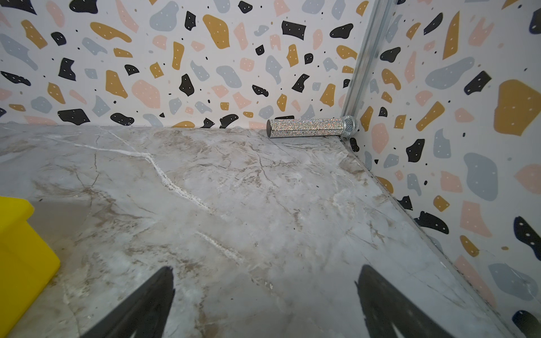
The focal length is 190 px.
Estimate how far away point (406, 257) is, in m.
0.23
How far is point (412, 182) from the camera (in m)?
0.34
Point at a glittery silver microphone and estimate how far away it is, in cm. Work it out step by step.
Pixel: (316, 127)
Opposite edges: (266, 127), (358, 126)
Apparent span = √((358 − 266)² + (127 − 126)²) = 92 px
True span ≈ 22.3 cm
Depth = focal length × true span / apparent span = 190 × 22.3 / 92 = 46.1 cm
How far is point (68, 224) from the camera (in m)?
0.23
